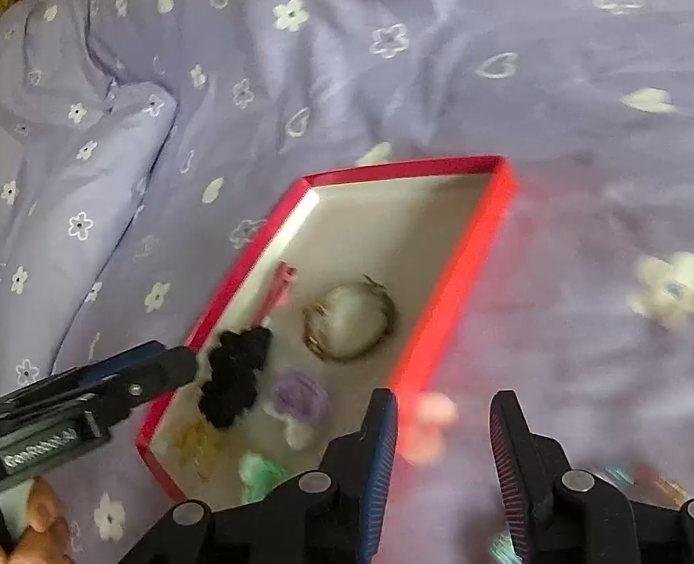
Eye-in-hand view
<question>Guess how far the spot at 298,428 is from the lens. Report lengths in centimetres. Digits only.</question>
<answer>22.9</answer>
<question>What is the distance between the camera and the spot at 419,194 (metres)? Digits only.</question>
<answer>0.312</answer>
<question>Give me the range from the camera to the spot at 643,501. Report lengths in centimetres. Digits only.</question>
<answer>11.7</answer>
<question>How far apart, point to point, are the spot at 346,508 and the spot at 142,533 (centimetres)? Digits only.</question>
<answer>29.1</answer>
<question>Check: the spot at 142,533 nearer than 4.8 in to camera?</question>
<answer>no</answer>
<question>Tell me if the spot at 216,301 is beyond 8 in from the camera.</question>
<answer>yes</answer>
